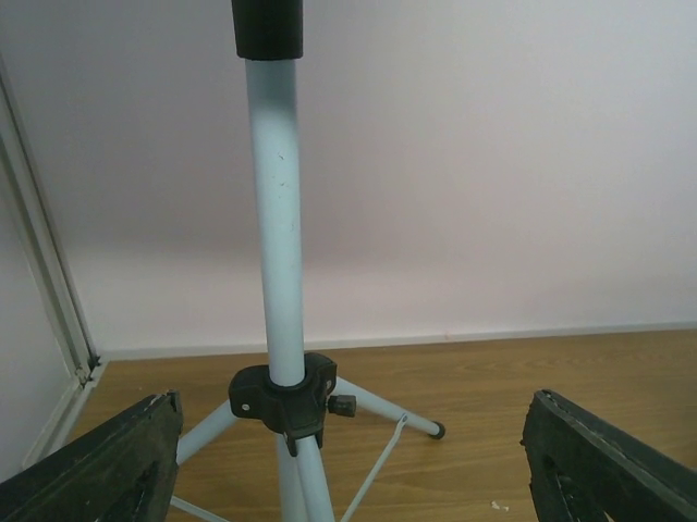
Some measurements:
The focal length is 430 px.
(1) Point (x=243, y=168) and the music stand near (x=272, y=218): distance (centimeters)? Round it.
Solution: 37 cm.
(2) How far is the music stand near (x=272, y=218) from where the picture was taken (centimeters)? Round it.
Solution: 18 cm.
(3) Now determine: point (x=406, y=310) or point (x=64, y=465), which is farther from the camera?
Solution: Point (x=406, y=310).
(4) nearer the camera? point (x=217, y=171) or point (x=618, y=323)
Solution: Point (x=217, y=171).
(5) What is the distance between the camera and point (x=243, y=168) (centimeters)? Round it.
Solution: 52 cm.
(6) Is point (x=638, y=399) less than 110 cm from the camera? Answer yes or no.
Solution: Yes.
(7) Tell me the distance from the camera to point (x=383, y=332). I need it in centimeters. Round it.
Solution: 67 cm.
